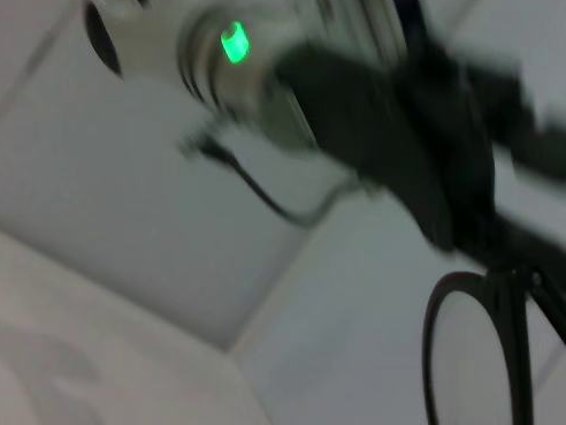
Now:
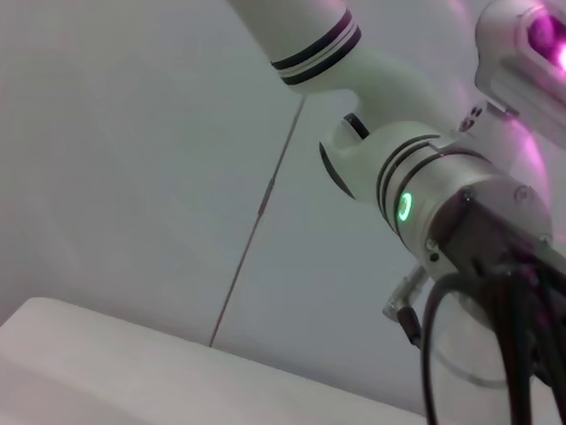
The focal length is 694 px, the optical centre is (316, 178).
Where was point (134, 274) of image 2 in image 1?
out of view
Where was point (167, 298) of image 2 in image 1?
out of view
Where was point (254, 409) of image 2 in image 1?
out of view
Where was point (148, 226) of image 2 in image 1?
out of view
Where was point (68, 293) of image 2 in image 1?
out of view
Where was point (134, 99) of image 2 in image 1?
out of view
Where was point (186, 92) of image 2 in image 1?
out of view
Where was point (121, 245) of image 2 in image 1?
out of view
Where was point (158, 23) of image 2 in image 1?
out of view
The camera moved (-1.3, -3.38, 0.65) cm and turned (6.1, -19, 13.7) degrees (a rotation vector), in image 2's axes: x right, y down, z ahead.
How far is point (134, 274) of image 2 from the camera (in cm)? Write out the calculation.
Match in image 1: out of view, so can't triangulate
Estimated depth ~ 72.8 cm
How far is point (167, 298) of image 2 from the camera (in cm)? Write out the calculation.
Match in image 1: out of view, so can't triangulate
Estimated depth ~ 73.5 cm
